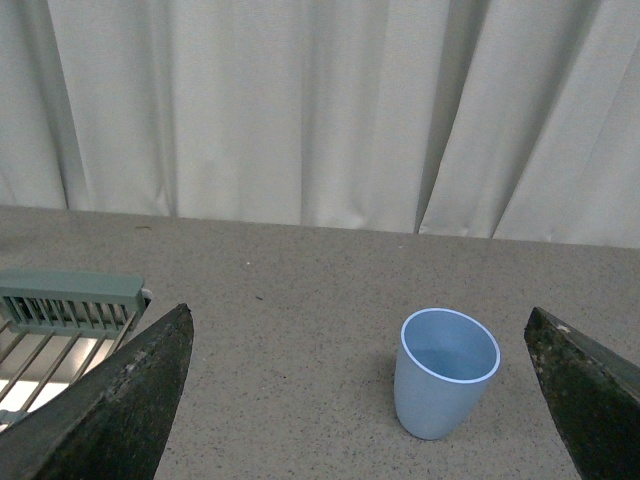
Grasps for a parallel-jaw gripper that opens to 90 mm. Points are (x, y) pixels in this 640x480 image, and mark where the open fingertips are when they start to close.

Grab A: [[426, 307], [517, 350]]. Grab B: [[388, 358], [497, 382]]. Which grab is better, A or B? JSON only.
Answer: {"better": "B", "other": "misses"}

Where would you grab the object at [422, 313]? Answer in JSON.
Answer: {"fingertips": [[392, 342], [497, 386]]}

